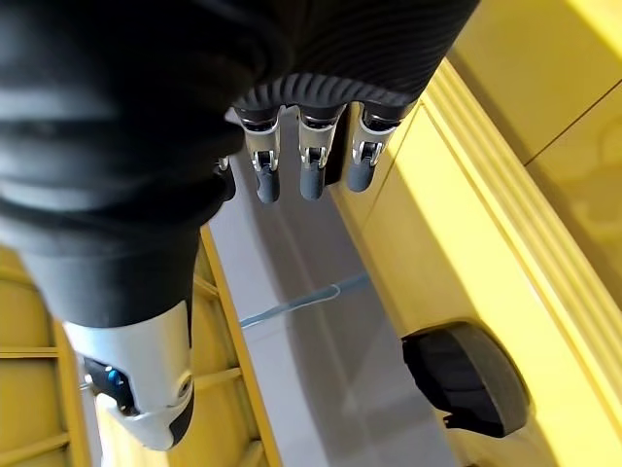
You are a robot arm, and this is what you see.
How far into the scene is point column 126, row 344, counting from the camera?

about 0.063 m

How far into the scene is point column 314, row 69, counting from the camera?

about 0.080 m

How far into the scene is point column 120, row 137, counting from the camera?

about 0.045 m

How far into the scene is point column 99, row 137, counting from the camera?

about 0.044 m

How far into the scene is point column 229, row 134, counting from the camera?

about 0.060 m

